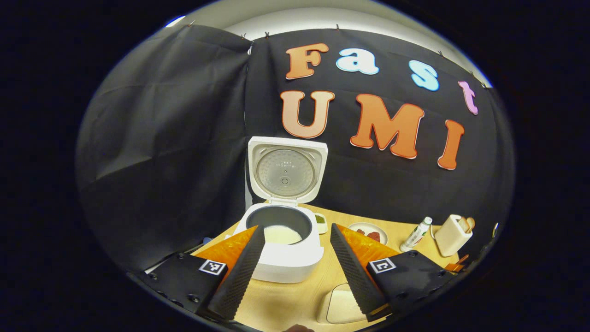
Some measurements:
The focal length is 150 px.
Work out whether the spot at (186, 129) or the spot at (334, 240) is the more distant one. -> the spot at (186, 129)
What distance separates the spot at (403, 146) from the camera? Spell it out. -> five hundred sixty-six millimetres
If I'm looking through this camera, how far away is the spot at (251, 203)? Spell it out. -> one thousand two hundred five millimetres
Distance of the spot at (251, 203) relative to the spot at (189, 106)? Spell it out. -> nine hundred seventy-five millimetres
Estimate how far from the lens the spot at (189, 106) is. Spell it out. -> five hundred fifty-one millimetres
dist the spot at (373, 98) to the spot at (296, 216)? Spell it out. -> seven hundred two millimetres
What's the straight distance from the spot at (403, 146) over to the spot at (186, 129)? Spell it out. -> one thousand eighty millimetres
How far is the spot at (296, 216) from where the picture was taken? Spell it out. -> five hundred two millimetres
